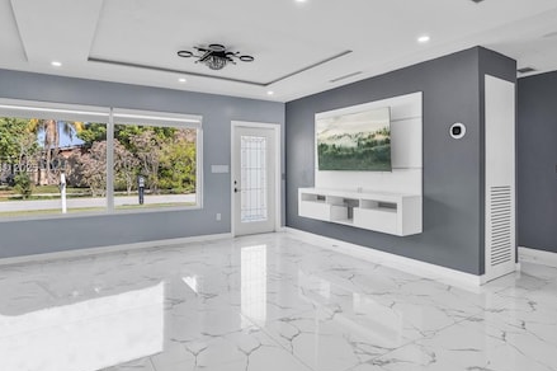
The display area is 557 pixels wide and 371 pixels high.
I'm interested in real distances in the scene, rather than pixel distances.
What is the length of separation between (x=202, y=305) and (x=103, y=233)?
2.72 m

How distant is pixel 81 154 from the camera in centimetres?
536

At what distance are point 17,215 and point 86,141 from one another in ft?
4.30

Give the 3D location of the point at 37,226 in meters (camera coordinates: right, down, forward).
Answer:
(-3.20, 0.54, 4.91)

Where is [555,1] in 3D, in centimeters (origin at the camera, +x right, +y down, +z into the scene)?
(217, -144, 278)

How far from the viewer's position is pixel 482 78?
3824 millimetres

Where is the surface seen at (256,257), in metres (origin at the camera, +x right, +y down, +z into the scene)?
(-0.30, 0.99, 5.14)

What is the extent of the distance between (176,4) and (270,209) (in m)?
4.52

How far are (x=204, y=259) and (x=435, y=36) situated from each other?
3.84 metres

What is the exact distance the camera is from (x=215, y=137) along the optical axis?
20.4ft

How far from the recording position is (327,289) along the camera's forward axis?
383cm

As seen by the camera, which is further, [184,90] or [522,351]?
[184,90]

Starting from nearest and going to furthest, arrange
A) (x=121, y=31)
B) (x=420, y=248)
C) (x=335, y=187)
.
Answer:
(x=121, y=31), (x=420, y=248), (x=335, y=187)

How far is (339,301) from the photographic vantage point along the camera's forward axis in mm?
3460

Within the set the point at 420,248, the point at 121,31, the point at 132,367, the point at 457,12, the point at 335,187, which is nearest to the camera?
the point at 132,367

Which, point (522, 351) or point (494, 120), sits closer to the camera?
point (522, 351)

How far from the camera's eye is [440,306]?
3313 mm

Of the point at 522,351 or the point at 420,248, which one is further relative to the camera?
the point at 420,248

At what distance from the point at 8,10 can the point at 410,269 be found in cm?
484

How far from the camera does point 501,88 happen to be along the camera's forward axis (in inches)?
159

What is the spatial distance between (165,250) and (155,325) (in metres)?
2.63

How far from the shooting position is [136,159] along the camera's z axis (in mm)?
5885

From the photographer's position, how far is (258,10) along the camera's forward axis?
119 inches
